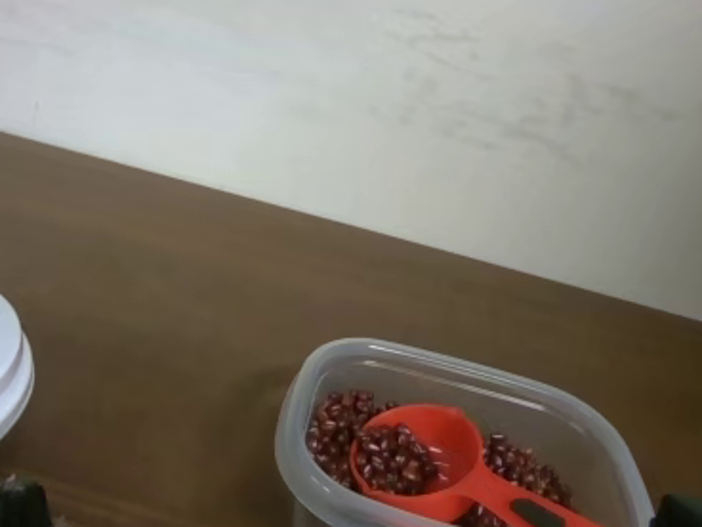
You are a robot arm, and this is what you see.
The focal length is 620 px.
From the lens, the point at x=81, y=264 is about 451 millimetres away.
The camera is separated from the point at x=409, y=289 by 542 millimetres.
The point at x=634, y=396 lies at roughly 476 millimetres from the camera.
